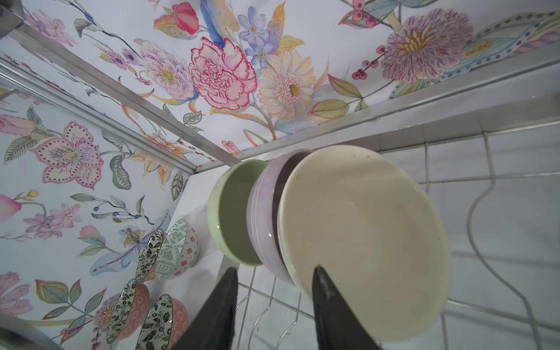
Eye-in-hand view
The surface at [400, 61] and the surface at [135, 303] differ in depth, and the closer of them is the surface at [400, 61].
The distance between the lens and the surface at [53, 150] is 0.522 m.
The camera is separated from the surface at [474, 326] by 0.142 m.
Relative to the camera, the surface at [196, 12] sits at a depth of 0.281 m.
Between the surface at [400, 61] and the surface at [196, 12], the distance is 0.293 m.
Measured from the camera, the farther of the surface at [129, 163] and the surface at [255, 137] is the surface at [129, 163].
